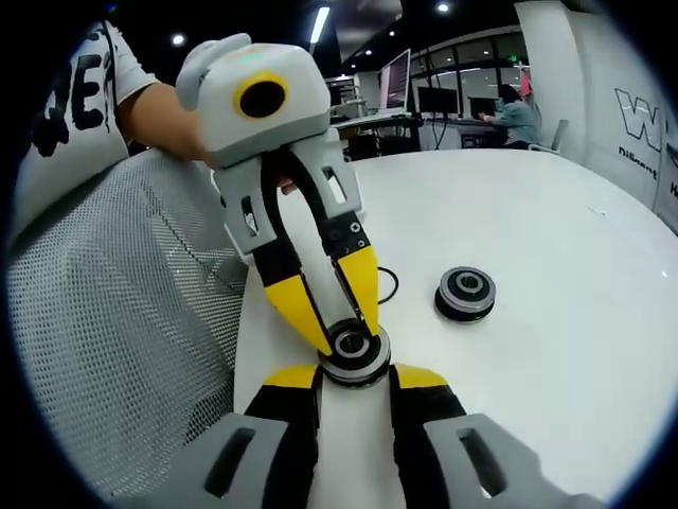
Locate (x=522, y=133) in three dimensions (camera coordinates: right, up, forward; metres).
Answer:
(1.472, 1.076, 1.238)

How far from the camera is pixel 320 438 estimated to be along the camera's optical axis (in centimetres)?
9.0

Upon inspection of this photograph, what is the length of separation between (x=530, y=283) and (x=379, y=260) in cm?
14.0

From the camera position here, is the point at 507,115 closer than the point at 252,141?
No

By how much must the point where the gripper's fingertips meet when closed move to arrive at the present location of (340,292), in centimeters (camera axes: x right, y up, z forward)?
(-1.1, 3.6, 5.3)

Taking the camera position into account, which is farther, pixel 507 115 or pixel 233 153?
pixel 507 115

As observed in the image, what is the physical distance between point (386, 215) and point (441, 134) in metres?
1.970

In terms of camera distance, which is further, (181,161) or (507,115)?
(507,115)

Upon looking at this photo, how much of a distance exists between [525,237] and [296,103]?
0.831ft

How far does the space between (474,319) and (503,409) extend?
6.4cm

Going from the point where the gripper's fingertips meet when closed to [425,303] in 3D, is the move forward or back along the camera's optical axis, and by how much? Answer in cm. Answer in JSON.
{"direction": "forward", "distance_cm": 2.8}

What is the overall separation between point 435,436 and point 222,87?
154 millimetres

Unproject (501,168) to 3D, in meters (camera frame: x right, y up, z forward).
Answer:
(0.357, 0.215, 0.405)

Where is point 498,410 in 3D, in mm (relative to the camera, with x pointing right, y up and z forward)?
(80, -82, 80)

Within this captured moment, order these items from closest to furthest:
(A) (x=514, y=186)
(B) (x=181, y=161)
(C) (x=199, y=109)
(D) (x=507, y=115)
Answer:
(C) (x=199, y=109) → (B) (x=181, y=161) → (A) (x=514, y=186) → (D) (x=507, y=115)

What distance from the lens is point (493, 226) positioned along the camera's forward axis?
219 mm

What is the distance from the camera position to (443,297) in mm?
137

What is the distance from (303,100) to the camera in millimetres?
92

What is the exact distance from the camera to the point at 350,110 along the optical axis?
11.137 feet

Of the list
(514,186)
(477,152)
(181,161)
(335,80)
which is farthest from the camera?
(335,80)

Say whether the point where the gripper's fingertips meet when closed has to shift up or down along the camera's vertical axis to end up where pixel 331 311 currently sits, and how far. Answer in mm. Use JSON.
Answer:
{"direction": "up", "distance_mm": 23}

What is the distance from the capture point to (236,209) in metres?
0.114

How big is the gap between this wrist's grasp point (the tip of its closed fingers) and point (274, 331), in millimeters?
67

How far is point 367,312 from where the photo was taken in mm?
115

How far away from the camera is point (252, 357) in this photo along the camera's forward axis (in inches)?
5.41

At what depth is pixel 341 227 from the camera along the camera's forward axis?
11.8 centimetres

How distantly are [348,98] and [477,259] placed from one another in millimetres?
4629
